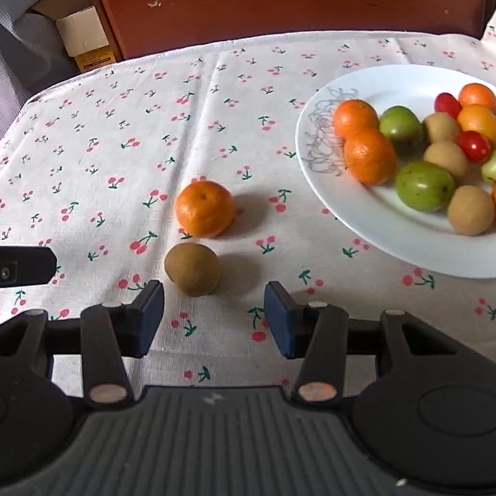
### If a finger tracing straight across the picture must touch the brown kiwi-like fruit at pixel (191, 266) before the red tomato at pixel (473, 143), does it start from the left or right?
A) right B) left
B

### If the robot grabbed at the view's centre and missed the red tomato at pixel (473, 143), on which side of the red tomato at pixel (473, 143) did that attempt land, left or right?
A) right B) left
B

